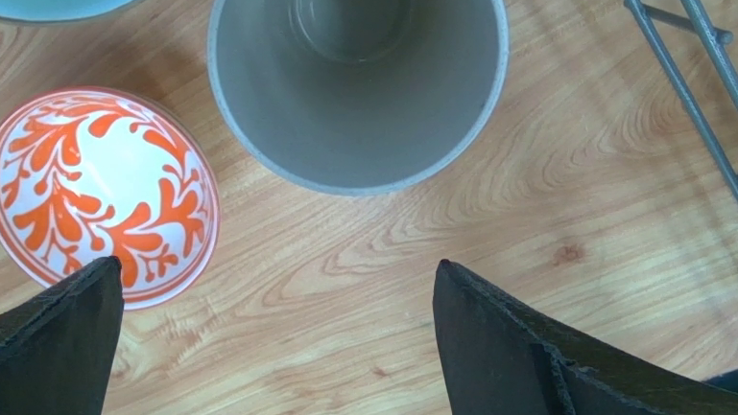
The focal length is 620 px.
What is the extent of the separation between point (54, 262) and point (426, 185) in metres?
0.20

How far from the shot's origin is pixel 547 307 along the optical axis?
37.4 centimetres

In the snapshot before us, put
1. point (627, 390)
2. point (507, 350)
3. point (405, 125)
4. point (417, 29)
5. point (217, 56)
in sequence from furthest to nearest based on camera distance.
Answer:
point (417, 29) > point (405, 125) > point (217, 56) > point (507, 350) > point (627, 390)

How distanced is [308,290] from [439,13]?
0.592 feet

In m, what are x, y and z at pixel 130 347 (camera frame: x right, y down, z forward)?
(-0.153, 0.090, 0.384)

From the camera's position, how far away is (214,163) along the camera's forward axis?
0.33 meters

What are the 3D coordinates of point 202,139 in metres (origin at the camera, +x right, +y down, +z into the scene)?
(-0.090, -0.037, 0.326)

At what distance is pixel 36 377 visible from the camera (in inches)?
3.55

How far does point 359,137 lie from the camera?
234mm

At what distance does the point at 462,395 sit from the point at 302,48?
214 millimetres

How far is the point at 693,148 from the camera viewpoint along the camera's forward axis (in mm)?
336

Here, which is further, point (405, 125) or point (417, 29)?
point (417, 29)

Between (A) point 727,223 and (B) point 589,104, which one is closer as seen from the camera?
(B) point 589,104

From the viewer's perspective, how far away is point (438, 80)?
9.34 inches

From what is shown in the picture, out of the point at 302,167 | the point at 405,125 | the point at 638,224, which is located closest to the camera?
the point at 302,167

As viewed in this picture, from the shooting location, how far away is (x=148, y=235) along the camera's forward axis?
1.067ft

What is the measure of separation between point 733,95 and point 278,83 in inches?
7.96

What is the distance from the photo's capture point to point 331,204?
344 millimetres

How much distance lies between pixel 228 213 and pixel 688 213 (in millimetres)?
244

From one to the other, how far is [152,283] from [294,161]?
146 mm

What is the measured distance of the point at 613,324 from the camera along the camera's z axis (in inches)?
14.94

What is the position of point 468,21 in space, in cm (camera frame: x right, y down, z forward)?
(3.2, -6.1, 21.1)

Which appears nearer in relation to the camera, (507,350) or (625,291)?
(507,350)
